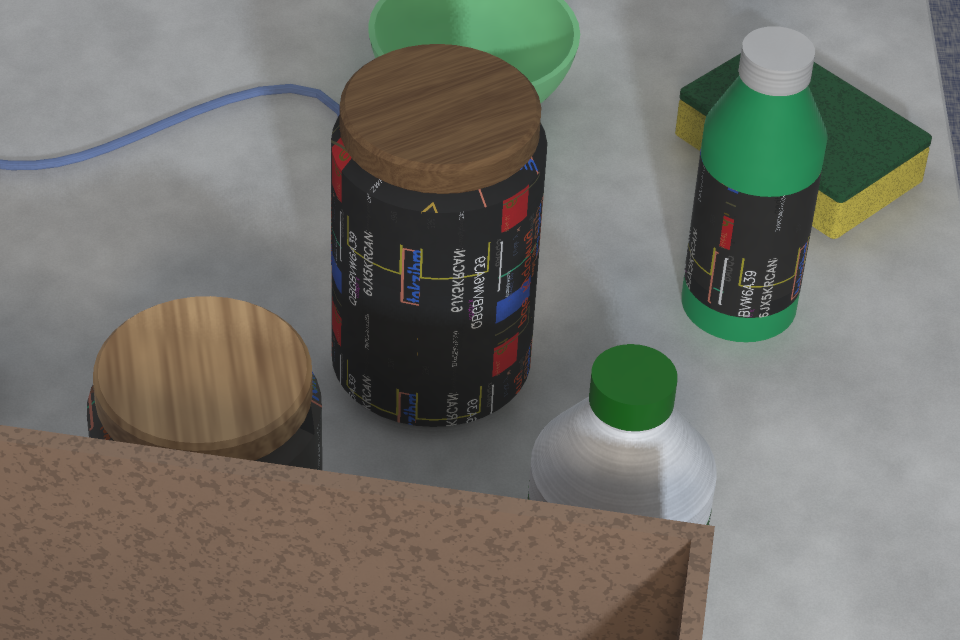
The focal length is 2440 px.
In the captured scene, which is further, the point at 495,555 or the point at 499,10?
the point at 499,10

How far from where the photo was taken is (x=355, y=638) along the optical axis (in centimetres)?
82.9

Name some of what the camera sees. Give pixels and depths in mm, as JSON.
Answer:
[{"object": "jar", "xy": [435, 233], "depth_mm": 951}]

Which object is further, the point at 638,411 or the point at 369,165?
the point at 369,165

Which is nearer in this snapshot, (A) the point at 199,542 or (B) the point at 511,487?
(A) the point at 199,542

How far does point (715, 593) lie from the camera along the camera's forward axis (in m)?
0.97

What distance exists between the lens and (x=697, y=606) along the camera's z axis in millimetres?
749

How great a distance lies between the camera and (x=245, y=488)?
78.5 cm

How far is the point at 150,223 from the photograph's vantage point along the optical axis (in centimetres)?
112.1

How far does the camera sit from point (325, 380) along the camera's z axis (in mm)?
1052

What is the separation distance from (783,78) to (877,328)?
15.2 centimetres

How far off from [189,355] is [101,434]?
0.145 ft

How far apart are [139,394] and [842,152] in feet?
1.27

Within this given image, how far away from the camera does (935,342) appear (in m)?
1.08

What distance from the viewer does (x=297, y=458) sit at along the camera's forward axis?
2.998 feet

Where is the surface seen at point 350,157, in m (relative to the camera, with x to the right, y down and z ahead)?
(-0.051, -0.064, 0.959)

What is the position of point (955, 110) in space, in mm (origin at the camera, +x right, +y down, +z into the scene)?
(526, -232, 2696)

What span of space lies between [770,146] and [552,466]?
0.21 m
